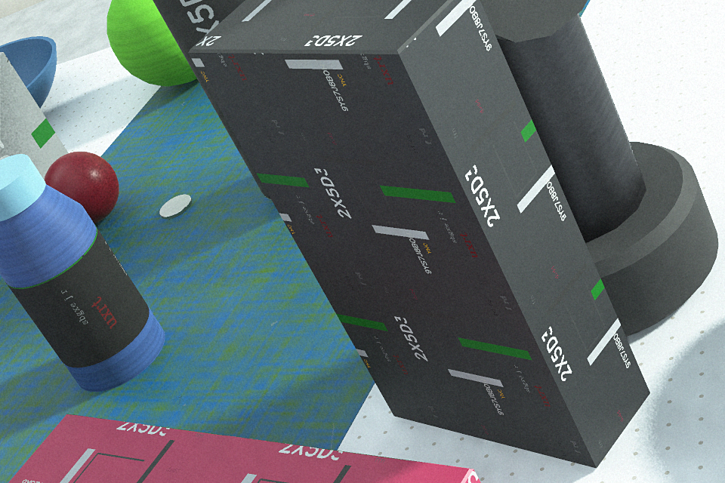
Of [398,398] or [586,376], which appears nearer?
[586,376]

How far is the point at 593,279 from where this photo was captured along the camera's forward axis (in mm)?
459

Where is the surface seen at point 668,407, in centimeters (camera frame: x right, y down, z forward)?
(10.2, 5.5, 47.9)

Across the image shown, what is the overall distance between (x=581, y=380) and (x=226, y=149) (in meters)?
0.364

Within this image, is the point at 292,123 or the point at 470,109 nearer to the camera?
the point at 470,109

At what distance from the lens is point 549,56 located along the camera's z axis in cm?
47.4

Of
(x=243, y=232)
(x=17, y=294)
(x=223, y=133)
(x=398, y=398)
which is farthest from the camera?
(x=223, y=133)

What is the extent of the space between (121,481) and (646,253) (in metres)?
0.201

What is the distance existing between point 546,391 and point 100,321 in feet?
0.773

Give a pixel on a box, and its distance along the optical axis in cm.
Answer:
(429, 216), 43.1 cm

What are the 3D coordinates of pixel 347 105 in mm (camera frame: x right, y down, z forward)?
(-4, -40, 419)

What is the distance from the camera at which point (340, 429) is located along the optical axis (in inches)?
21.43

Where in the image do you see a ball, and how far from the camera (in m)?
(85, 182), 0.750 m

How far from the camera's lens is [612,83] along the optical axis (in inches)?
26.06

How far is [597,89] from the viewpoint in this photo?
1.616ft

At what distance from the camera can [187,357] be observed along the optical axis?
0.630m

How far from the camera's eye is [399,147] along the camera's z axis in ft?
1.368

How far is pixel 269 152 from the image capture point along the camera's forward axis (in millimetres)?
463

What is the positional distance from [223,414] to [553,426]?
0.542ft
